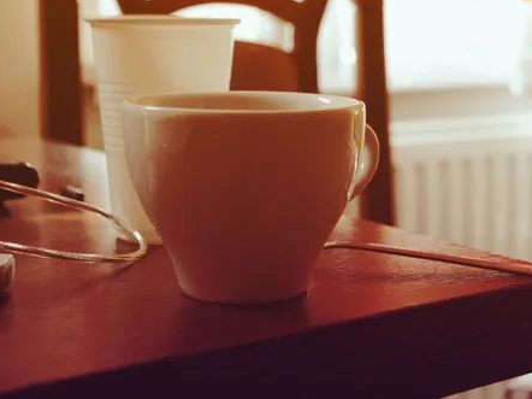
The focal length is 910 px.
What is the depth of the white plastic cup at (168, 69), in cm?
48.8
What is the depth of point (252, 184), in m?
0.366
